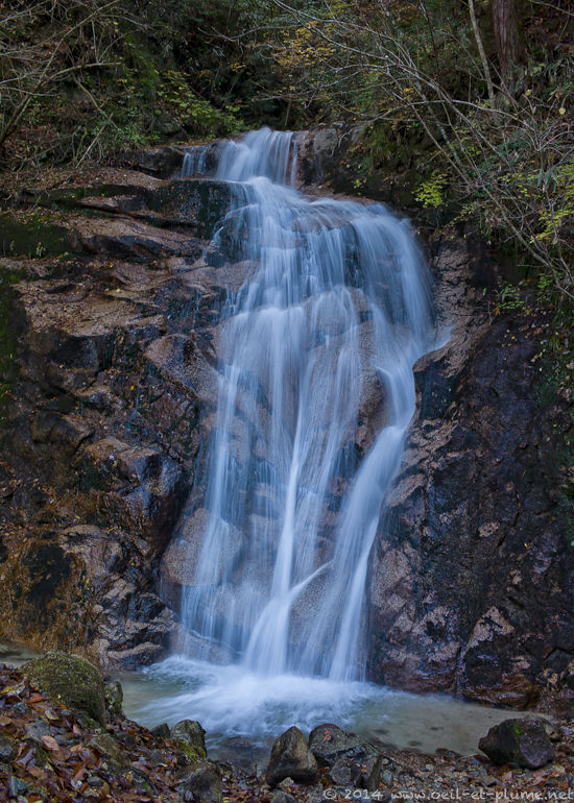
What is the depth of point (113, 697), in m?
4.230
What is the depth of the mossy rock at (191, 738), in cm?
438.7
